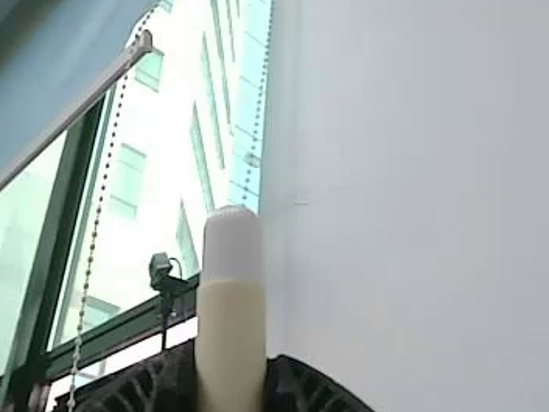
deeper object, the surface at (x=280, y=185) vs the cream pen seen at (x=234, y=308): the surface at (x=280, y=185)
3D distance between the surface at (x=339, y=67) and the cream pen seen at (x=234, y=308): 794 mm
lens-to-surface at (x=339, y=67) distance: 894 mm
estimated depth of the surface at (x=123, y=223): 1408 mm
viewer distance to the surface at (x=430, y=363): 593 mm
viewer distance to the surface at (x=374, y=363): 639 mm
camera depth of the surface at (x=188, y=179): 1284 mm
